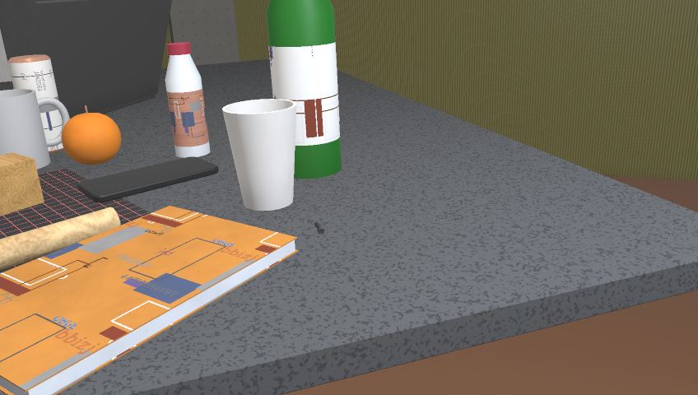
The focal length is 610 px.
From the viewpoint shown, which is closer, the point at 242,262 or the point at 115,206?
the point at 242,262

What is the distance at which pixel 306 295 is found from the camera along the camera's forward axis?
17.79 inches

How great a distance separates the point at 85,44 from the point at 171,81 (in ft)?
1.057

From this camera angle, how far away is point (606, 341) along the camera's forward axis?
1928mm

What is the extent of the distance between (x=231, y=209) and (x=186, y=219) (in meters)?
0.066

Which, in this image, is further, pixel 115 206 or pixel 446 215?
pixel 115 206

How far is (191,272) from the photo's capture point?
465 millimetres

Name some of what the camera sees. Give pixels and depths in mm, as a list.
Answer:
- phone (146, 178): 712 mm
- mug (26, 125): 782 mm

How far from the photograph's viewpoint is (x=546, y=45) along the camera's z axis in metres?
3.340

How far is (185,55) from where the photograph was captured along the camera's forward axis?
79.0 cm

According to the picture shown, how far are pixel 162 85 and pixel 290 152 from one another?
3.010ft

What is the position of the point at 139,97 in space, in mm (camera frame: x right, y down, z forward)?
(-416, -198, 1219)

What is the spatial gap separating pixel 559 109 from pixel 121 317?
10.972ft

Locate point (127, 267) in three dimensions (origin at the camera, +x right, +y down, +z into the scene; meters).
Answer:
(-0.173, 0.054, 0.480)

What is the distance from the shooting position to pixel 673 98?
10.452 feet

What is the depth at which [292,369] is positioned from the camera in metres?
0.387

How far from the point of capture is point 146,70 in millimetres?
1202

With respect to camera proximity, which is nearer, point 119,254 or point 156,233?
point 119,254
